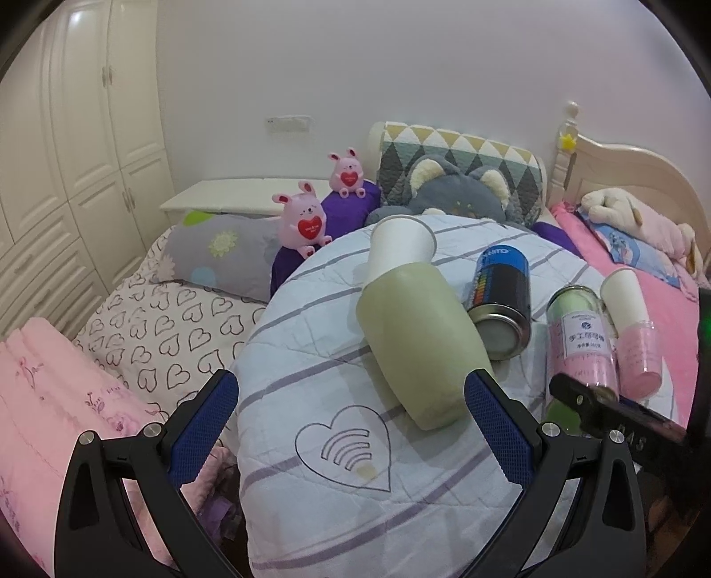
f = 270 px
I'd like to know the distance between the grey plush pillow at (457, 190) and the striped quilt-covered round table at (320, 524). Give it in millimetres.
914 millimetres.
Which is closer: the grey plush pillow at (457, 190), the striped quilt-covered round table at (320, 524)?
The striped quilt-covered round table.
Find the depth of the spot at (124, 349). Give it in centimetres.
69.3 centimetres.
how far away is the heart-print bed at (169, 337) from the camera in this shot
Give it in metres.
0.751 metres.
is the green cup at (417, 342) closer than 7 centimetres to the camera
No.
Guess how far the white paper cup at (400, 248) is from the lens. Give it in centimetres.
24.4 centimetres.
